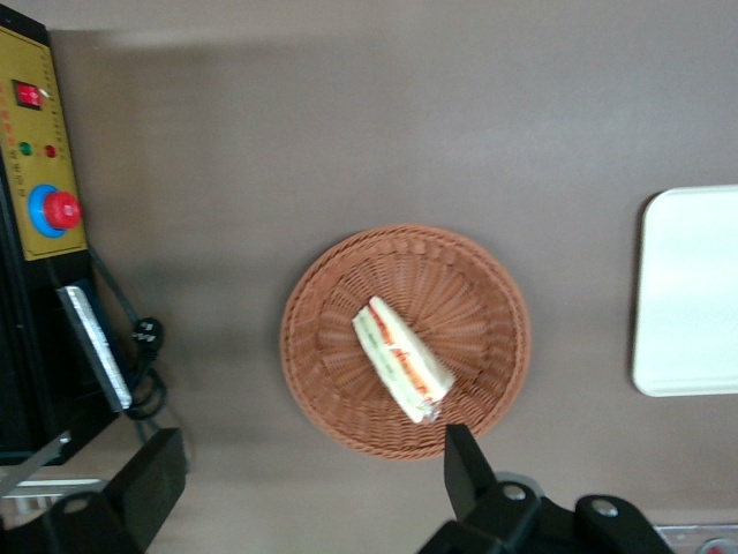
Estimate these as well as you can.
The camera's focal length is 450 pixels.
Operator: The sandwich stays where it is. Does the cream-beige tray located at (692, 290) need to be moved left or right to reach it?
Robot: left
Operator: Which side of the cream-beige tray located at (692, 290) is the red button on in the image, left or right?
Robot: left
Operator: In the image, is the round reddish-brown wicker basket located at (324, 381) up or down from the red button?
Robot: down
